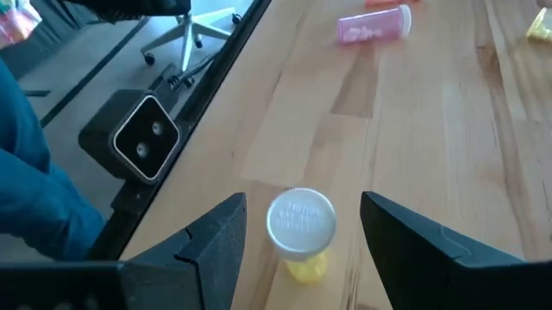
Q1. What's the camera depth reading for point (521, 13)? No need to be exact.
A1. 27 cm

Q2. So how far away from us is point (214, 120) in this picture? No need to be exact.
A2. 22 cm

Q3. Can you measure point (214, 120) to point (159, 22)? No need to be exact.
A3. 218 cm

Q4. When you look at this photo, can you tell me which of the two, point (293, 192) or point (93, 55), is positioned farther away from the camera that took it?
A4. point (93, 55)

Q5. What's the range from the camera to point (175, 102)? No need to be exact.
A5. 21 cm

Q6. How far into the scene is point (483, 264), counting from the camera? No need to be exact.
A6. 6 cm

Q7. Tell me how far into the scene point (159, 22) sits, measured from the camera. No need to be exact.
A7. 201 cm

